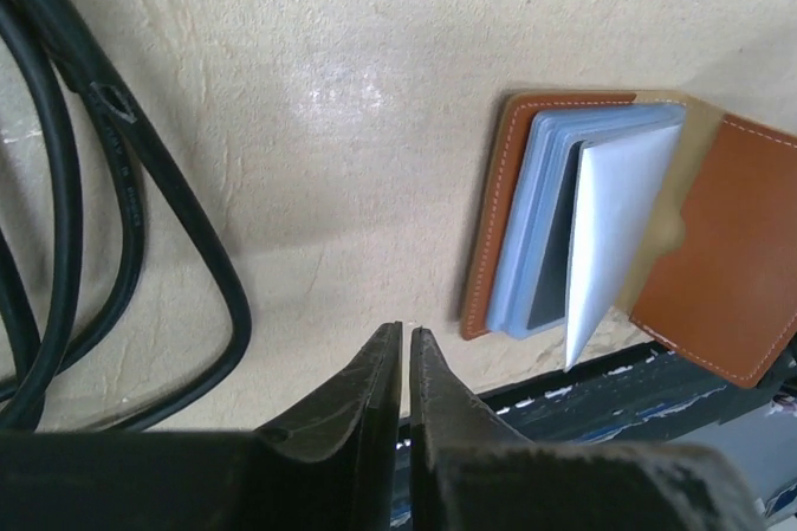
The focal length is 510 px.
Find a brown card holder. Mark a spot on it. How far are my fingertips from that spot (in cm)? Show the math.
Where the fingertips would meet: pixel (406, 335), depth ≈ 14.8 cm
Brown card holder: pixel (771, 206), depth ≈ 19.6 cm
Forward = object depth - fingertip depth = 19.6 - 14.8 = 4.8 cm
Right of the fingertips ≈ 13.9 cm
Down from the fingertips ≈ -4.2 cm
Distance = √(forward² + right² + down²) = √(4.8² + 13.9² + (-4.2)²) = 15.3 cm
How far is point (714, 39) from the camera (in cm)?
19.0
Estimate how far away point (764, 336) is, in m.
0.20
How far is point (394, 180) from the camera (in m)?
0.17
